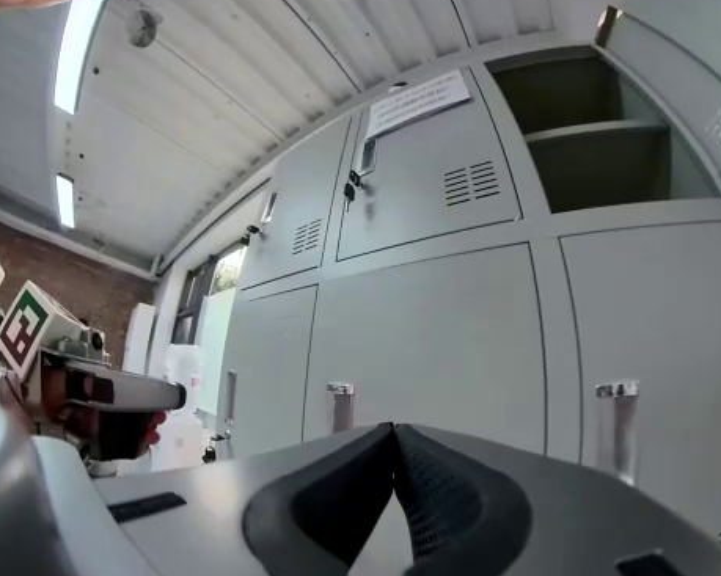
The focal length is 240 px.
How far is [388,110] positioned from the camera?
448 millimetres

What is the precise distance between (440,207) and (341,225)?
0.167 meters

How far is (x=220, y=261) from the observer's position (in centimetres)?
299.1

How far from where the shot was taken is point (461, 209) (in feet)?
0.881

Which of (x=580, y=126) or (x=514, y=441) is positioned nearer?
(x=514, y=441)

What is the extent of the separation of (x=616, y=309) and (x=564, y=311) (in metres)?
0.050

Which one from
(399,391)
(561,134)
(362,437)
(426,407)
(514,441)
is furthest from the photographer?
(561,134)

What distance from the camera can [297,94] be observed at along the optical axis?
1.396 meters

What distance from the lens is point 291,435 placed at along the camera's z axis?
0.997 ft

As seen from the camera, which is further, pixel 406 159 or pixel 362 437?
pixel 406 159

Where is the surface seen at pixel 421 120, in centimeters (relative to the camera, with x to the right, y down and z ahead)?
(10.1, -30.6, 37.6)

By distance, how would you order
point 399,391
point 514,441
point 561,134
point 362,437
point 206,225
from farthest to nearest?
point 206,225 > point 561,134 > point 399,391 > point 514,441 > point 362,437

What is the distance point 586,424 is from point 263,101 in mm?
2135

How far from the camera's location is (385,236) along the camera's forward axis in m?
0.324

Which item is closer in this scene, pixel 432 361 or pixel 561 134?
pixel 432 361

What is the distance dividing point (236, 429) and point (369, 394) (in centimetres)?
31.5

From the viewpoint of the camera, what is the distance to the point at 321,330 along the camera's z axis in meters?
0.334

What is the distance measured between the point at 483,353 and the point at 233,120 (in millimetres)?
2217

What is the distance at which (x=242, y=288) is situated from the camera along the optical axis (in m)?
0.525

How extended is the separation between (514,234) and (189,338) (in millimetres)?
3495

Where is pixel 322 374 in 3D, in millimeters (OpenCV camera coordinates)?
(-52, 115, 306)

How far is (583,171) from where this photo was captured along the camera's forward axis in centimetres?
30.1

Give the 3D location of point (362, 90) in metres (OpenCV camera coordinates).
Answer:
(-0.027, -1.296, 1.334)
